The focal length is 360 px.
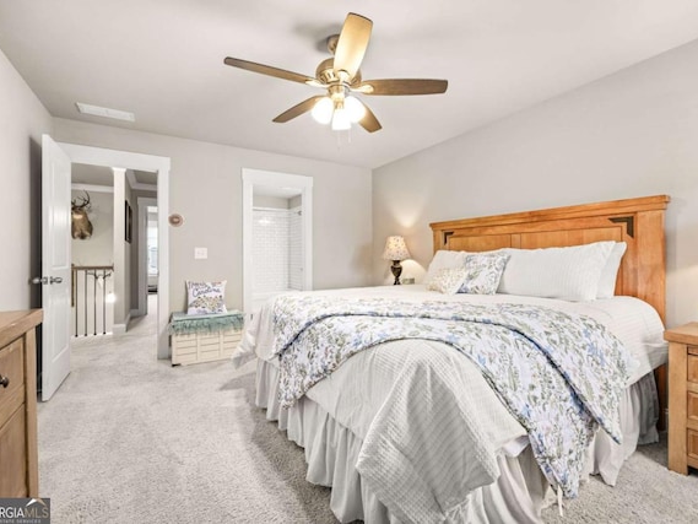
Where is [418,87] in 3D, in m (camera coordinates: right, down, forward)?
(0.41, -1.01, 2.07)

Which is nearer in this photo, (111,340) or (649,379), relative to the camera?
(649,379)

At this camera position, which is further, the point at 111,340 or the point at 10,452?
the point at 111,340

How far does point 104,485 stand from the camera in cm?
175

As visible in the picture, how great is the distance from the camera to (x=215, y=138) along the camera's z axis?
3939 mm

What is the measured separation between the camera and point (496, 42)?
2.14m

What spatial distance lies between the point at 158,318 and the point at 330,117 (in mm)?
2900

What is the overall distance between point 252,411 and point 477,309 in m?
1.74

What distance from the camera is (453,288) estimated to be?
2801 mm

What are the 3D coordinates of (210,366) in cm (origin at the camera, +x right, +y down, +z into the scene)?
(-137, 104, 363)

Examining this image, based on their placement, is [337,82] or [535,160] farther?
[535,160]

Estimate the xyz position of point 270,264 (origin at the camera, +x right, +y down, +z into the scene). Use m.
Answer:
(-1.51, 0.05, 7.06)

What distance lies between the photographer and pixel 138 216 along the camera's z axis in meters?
6.62

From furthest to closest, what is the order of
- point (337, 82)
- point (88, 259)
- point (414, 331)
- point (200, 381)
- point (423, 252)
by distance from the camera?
1. point (88, 259)
2. point (423, 252)
3. point (200, 381)
4. point (337, 82)
5. point (414, 331)

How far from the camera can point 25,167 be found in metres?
2.83

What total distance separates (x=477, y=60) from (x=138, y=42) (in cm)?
214

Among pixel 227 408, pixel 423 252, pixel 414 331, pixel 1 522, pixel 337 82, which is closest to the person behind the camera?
pixel 1 522

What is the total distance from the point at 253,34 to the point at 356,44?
77 cm

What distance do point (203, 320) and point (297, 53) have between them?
2.65 m

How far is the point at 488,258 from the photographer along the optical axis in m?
2.84

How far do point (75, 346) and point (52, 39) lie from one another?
3640 mm

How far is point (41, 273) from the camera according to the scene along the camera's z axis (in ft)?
10.3

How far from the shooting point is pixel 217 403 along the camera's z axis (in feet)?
8.91
